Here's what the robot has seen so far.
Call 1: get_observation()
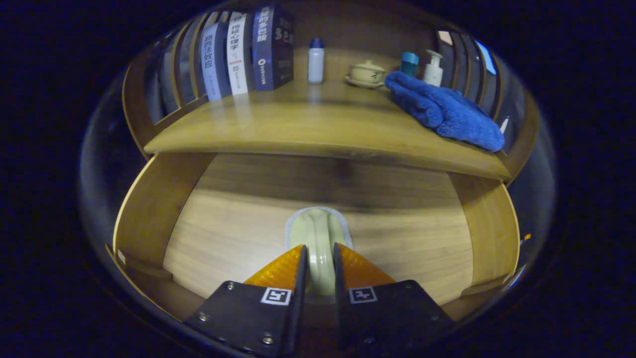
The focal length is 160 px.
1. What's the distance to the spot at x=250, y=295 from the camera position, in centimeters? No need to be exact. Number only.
6
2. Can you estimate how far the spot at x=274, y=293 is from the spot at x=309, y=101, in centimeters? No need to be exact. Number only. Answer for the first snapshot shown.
22
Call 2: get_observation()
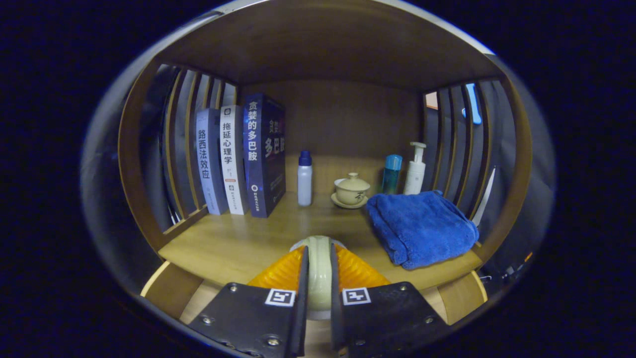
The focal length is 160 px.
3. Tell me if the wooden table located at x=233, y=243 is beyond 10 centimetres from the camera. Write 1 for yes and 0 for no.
1
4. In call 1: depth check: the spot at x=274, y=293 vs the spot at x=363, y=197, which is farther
spot at x=363, y=197
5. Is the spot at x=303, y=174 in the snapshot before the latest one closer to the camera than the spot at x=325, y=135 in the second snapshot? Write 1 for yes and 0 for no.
1
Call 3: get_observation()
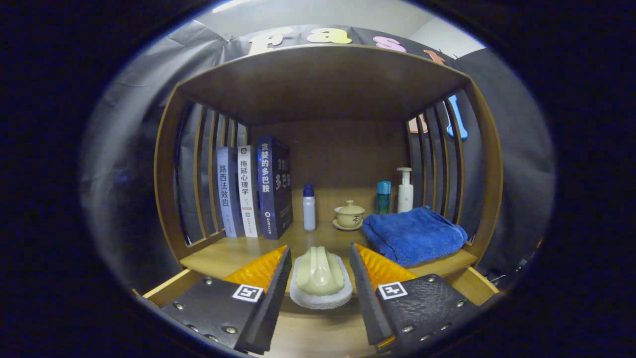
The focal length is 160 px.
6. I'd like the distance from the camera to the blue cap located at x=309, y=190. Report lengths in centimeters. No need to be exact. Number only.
43
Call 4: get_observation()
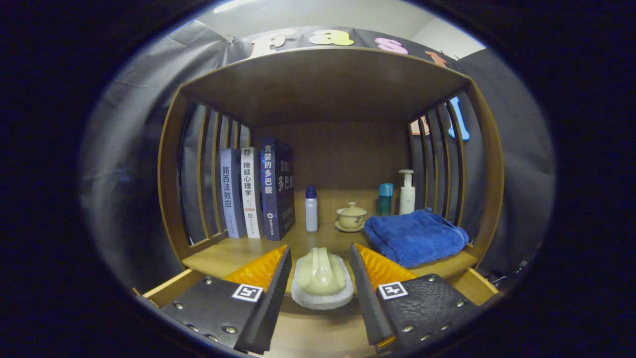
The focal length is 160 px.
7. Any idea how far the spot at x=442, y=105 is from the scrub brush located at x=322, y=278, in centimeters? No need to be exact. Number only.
47
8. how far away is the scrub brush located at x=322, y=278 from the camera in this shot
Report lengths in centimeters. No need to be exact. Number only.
15
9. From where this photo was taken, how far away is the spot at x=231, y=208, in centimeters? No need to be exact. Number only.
35
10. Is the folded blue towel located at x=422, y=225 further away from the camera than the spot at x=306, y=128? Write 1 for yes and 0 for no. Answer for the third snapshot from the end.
0
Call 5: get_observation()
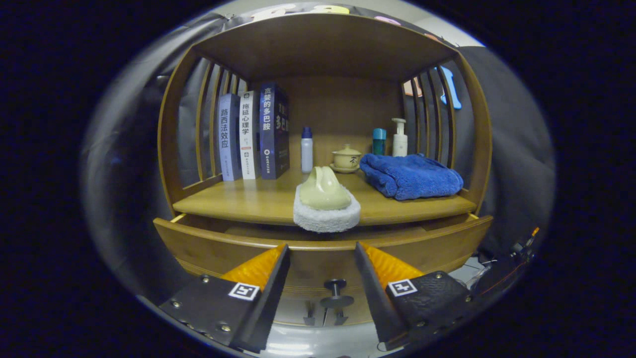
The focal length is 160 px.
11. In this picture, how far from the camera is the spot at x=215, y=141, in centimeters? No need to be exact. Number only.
32
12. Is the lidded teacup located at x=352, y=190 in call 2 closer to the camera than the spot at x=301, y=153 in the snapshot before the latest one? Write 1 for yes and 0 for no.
1
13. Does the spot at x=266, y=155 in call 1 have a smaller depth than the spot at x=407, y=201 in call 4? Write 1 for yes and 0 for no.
1
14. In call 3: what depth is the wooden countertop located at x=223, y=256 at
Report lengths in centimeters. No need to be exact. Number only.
24
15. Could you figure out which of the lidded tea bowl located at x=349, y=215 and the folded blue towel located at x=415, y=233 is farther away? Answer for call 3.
lidded tea bowl
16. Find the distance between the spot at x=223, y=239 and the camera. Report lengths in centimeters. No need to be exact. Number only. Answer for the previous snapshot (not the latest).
33
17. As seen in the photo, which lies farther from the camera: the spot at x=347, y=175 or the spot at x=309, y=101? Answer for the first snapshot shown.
spot at x=347, y=175
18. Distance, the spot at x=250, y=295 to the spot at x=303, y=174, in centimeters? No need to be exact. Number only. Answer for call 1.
21
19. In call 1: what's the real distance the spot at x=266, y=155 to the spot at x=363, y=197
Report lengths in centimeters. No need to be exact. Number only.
19
